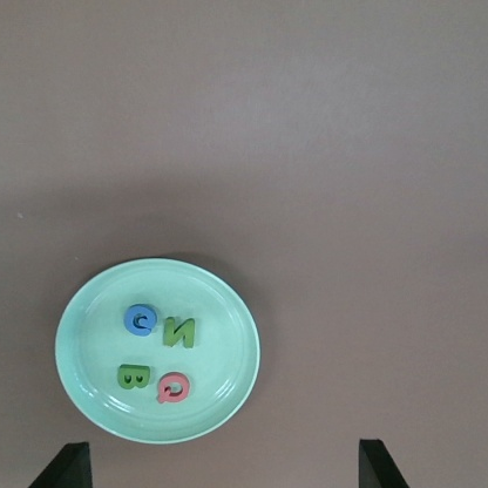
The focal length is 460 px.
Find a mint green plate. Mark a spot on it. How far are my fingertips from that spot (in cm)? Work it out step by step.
Where the fingertips would meet: at (224, 448), depth ≈ 16.4 cm
Mint green plate: at (219, 366), depth ≈ 47.6 cm
Forward = object depth - fingertip depth = 47.6 - 16.4 = 31.2 cm
Right of the fingertips ≈ -2.6 cm
Down from the fingertips ≈ 2.7 cm
Total distance = √(forward² + right² + down²) = √(31.2² + (-2.6)² + 2.7²) = 31.4 cm
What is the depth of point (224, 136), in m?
0.418
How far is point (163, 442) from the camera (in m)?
0.473
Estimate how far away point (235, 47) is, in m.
0.398
